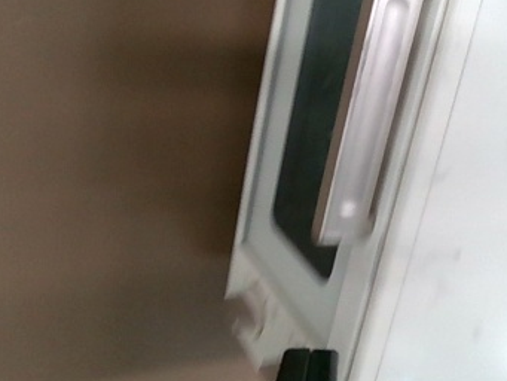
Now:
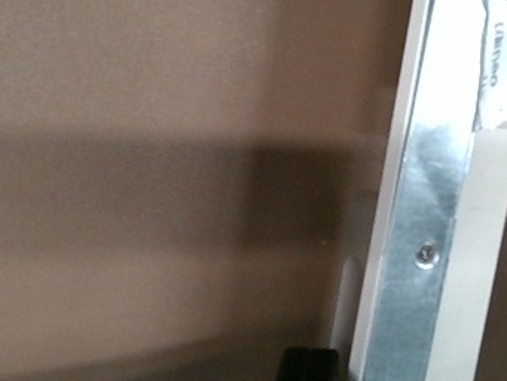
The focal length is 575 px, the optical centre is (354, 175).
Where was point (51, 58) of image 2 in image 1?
out of view
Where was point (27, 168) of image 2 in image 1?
out of view
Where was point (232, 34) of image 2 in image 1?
out of view
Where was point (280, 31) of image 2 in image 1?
out of view
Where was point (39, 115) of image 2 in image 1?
out of view
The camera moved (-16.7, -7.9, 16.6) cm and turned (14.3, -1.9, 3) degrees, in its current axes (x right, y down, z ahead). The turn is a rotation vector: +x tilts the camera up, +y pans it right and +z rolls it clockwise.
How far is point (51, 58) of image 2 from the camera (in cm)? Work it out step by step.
Match in image 1: out of view, so can't triangulate
Estimated depth ≈ 13.7 cm
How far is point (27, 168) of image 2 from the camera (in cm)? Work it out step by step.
Match in image 1: out of view, so can't triangulate
Estimated depth ≈ 13.8 cm
